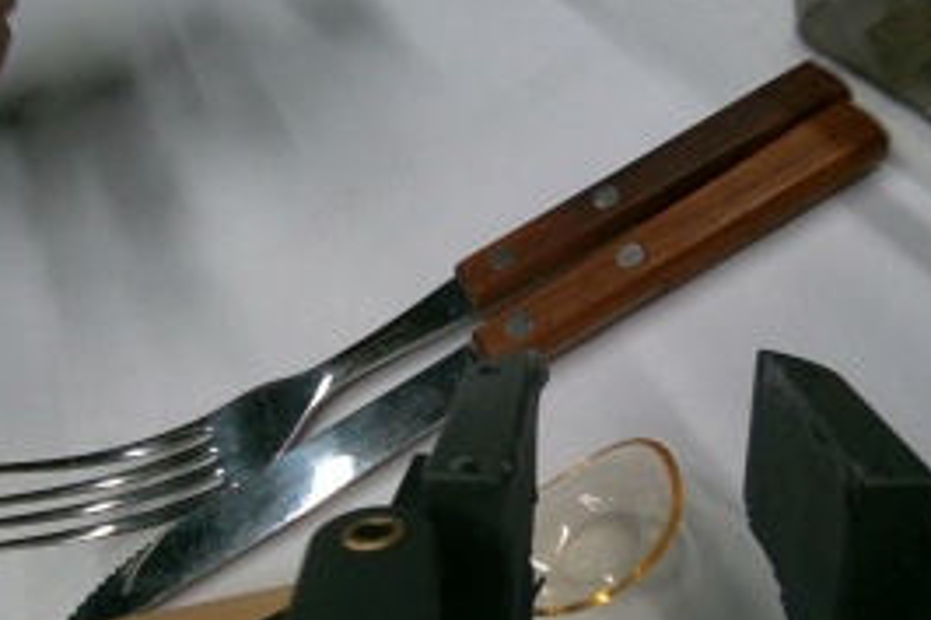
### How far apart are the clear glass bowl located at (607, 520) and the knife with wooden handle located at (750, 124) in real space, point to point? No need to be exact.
Roughly 93 mm.

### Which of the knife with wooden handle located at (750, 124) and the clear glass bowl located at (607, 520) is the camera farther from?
The knife with wooden handle.

